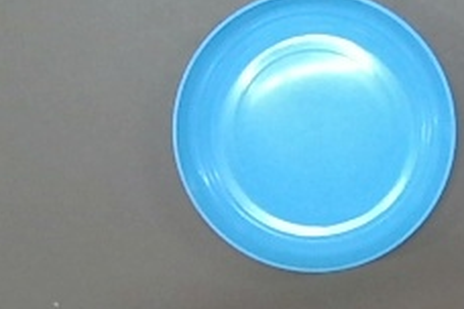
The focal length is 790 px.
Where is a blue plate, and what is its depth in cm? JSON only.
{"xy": [312, 106], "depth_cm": 56.7}
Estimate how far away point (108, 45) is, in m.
0.571
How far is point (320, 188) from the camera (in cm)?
57.2
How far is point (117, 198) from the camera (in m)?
0.583
